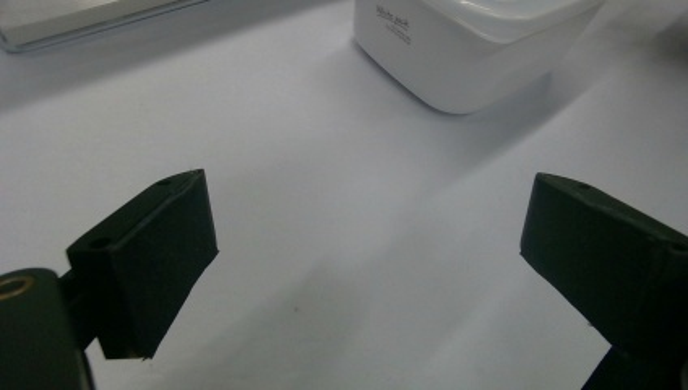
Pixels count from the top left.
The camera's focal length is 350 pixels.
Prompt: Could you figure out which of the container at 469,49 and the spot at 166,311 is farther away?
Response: The container at 469,49

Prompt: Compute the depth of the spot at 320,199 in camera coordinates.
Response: 164 mm

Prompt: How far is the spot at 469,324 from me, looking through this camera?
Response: 138 mm

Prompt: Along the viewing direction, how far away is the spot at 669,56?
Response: 262 mm

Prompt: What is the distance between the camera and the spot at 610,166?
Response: 193 mm

